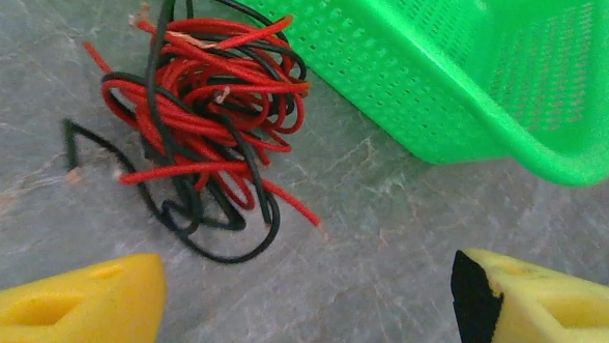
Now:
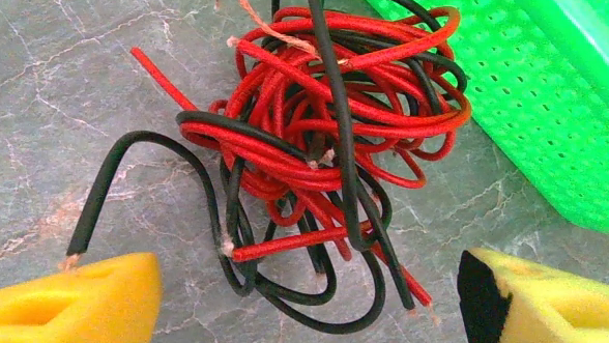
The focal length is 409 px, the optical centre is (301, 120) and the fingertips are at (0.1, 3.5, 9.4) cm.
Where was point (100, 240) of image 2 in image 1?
[35, 219]
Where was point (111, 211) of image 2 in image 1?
[39, 195]
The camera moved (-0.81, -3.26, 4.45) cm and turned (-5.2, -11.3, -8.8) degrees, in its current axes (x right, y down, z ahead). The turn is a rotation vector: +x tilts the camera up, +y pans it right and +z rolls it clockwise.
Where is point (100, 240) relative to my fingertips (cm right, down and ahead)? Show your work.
In image 1: (35, 219)
Lens distortion: small
Without the rotation = (35, 219) rotated by (5.2, 11.3, 8.8) degrees = (133, 141)
Parallax in y = 141 - 240 = -99 px
Pixels from centre = 141 - 120 = 21 px
Depth = (focal length · move down - pixels from centre · move ahead) / parallax = (409 · (-3.26) - 21 · 4.45) / (-99) = (-1333.34 - 93.45) / (-99) = -1426.79 / (-99) = 14.4 cm
Right of the camera = (x - centre x) · depth / focal length = (100 - 301) · 14.4 / 409 = -7.1 cm
Down from the camera = (y - centre y) · depth / focal length = (240 - 120) · 14.4 / 409 = 4.2 cm
Offset = (right, down, depth) - fingertips = (-7.1, 4.2, 14.4) - (0.1, 3.5, 9.4) = (-7.2, 0.7, 5.0) cm
If I closed now, would that point be between the fingertips? no
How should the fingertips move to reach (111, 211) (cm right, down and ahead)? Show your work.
In image 1: (39, 195)
Lens distortion: small
Without the rotation = (39, 195) rotated by (5.2, 11.3, 8.8) degrees = (138, 121)
Parallax in y = 121 - 211 = -90 px
Pixels from centre = 121 - 120 = 1 px
Depth = (focal length · move down - pixels from centre · move ahead) / parallax = (409 · (-3.26) - 1 · 4.45) / (-90) = (-1333.34 - 4.45) / (-90) = -1337.79 / (-90) = 14.9 cm
Right of the camera = (x - centre x) · depth / focal length = (111 - 301) · 14.9 / 409 = -6.9 cm
Down from the camera = (y - centre y) · depth / focal length = (211 - 120) · 14.9 / 409 = 3.3 cm
Offset = (right, down, depth) - fingertips = (-6.9, 3.3, 14.9) - (0.1, 3.5, 9.4) = (-7.0, -0.2, 5.5) cm
If I closed now, would that point be between the fingertips? no
